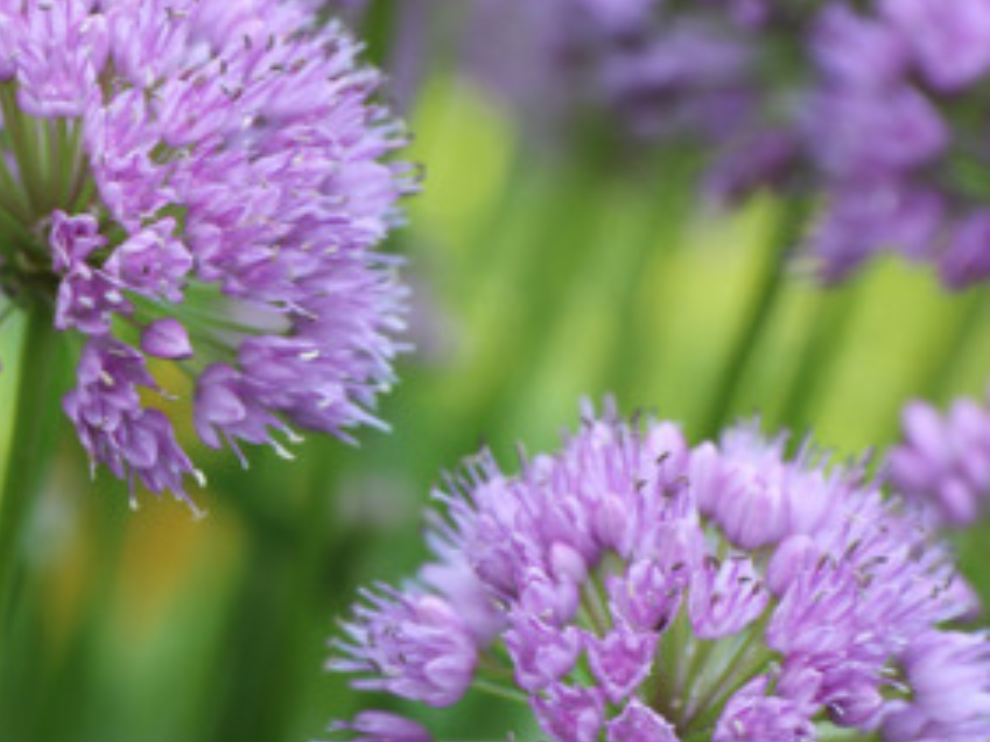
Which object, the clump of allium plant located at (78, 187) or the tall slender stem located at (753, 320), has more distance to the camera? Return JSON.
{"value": "tall slender stem"}
